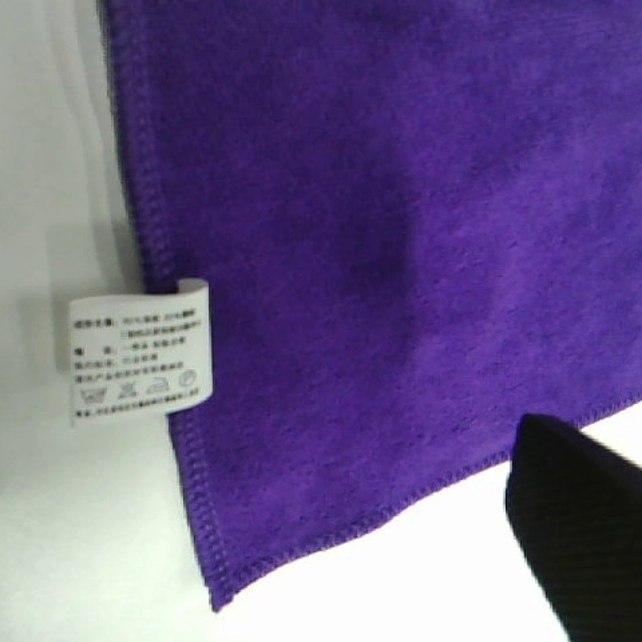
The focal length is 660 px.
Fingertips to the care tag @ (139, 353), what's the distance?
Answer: 0.028 m
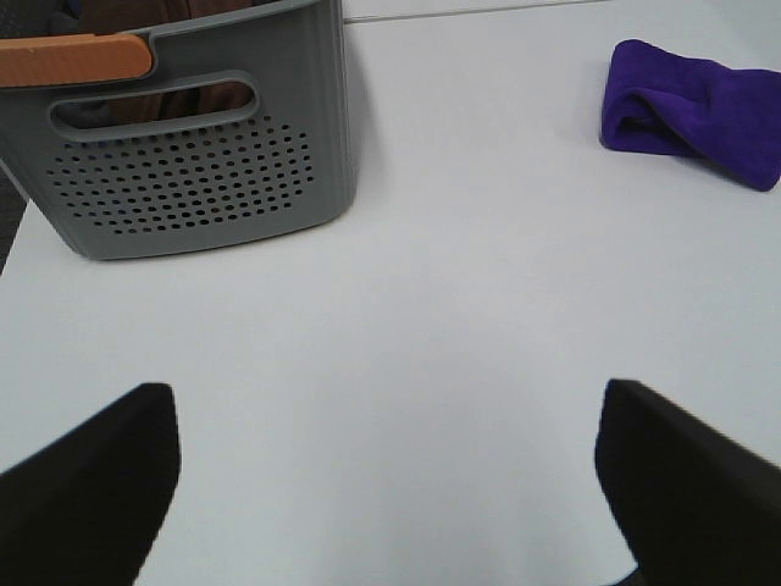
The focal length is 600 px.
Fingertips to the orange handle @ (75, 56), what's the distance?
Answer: 0.293 m
